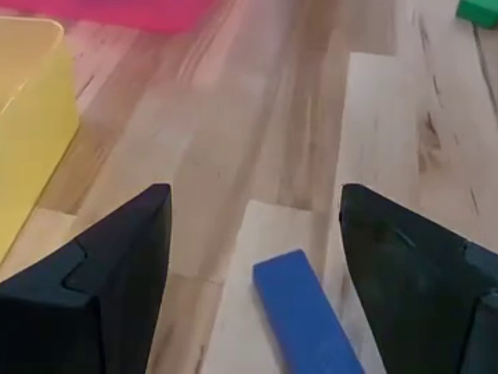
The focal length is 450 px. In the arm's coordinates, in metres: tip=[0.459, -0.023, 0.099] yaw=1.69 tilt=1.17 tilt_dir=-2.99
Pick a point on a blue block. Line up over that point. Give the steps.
Blue block: pixel (314, 344)
Spot straight below the gripper: (262, 368)
Gap right in the image ≈ 0.021 m
Gap up in the image ≈ 0.004 m
Image right, in the arm's axes = (cos(yaw), sin(yaw)) = (cos(1.69), sin(1.69)) = (-0.119, 0.993)
Image up, in the arm's axes = (-sin(yaw), cos(yaw)) = (-0.993, -0.119)
Move = gap right × image right + gap up × image up = 0.021 × (-0.119, 0.993) + 0.004 × (-0.993, -0.119) = (-0.006, 0.020) m
Target = tip + move = (0.459, -0.023) + (-0.006, 0.020) = (0.453, -0.003) m
Length of the move = √((-0.006)² + 0.020²) = 0.021 m
Lined up already (within 0.02 m)? 0.021 ≥ 0.02, so no
